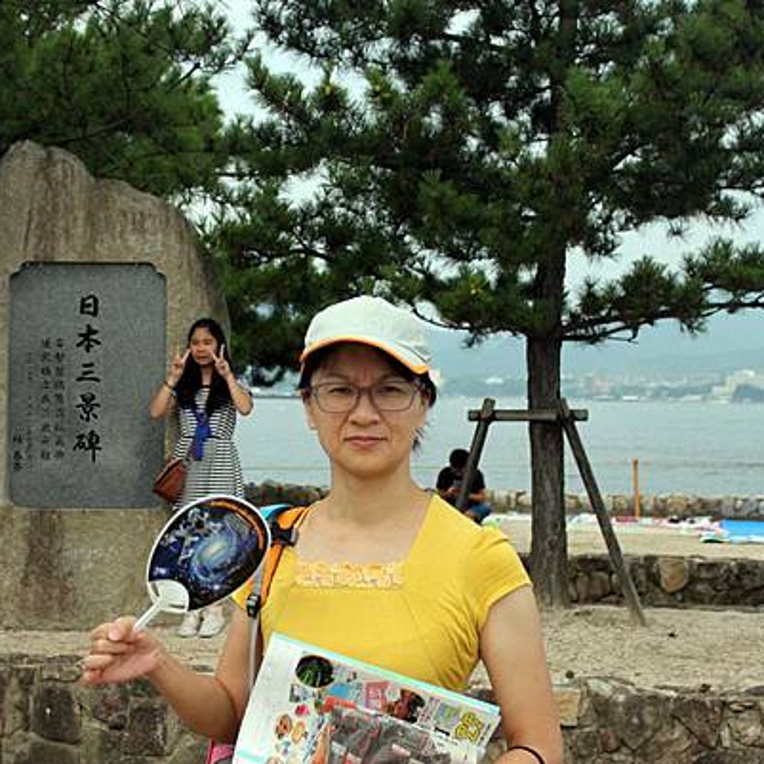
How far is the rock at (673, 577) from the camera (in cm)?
765.4
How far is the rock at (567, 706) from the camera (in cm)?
419.5
